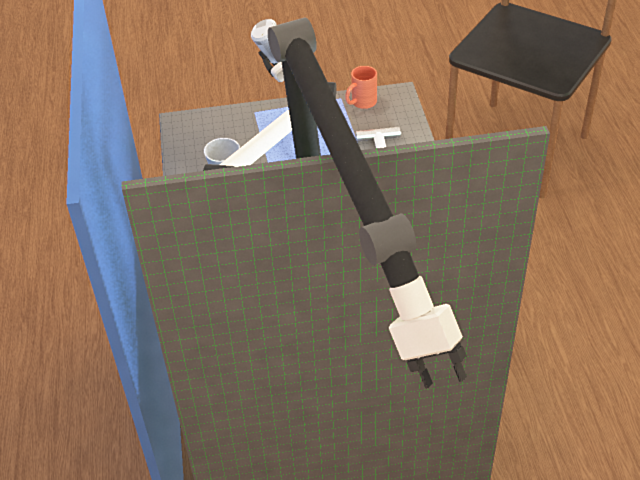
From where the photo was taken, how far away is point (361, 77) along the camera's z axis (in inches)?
100.90

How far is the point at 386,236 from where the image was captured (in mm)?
1433

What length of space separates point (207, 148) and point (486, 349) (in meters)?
0.832

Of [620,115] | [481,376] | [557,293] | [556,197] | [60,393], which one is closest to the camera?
[481,376]

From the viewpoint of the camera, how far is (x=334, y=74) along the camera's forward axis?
401.8 cm

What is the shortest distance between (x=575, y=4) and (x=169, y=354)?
3.101 meters

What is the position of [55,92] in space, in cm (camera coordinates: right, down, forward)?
(-108.9, -60.7, 400.1)

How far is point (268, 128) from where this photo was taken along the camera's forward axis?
81.32 inches

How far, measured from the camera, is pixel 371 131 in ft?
8.037

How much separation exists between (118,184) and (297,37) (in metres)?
0.679

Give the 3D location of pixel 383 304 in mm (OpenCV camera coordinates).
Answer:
(121, 123, 1859)

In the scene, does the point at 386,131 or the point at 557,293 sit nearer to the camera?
the point at 386,131

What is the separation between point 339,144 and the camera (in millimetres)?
1527

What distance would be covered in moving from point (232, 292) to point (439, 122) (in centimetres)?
217.5

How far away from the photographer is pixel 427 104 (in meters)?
3.858

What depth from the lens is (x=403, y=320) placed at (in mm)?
1478

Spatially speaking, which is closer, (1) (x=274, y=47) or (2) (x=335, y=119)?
(2) (x=335, y=119)
